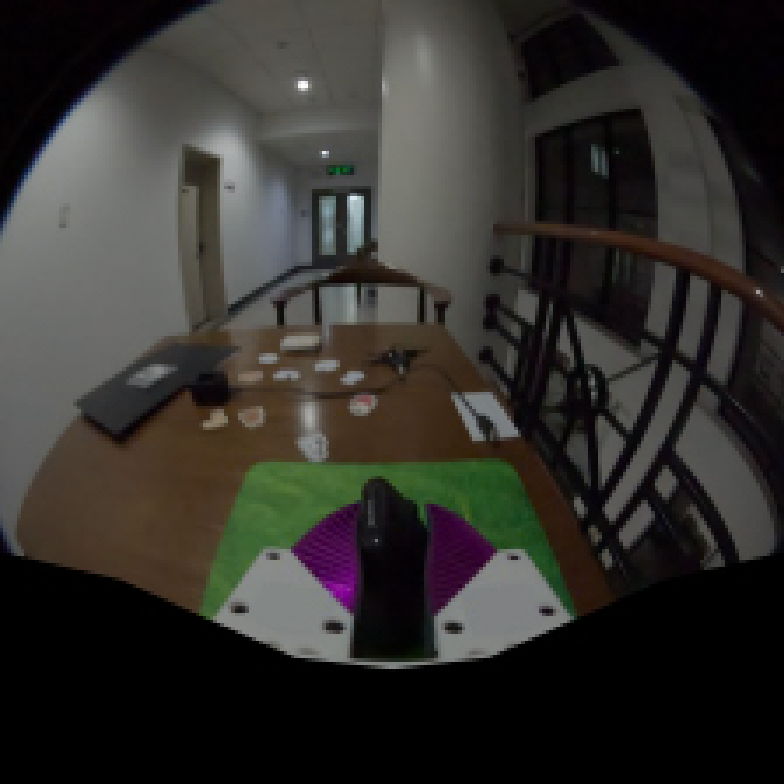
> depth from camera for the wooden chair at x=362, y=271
~119.7 cm
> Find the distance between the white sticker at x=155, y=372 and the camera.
~42.2 cm
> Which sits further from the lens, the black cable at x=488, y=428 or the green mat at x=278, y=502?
the black cable
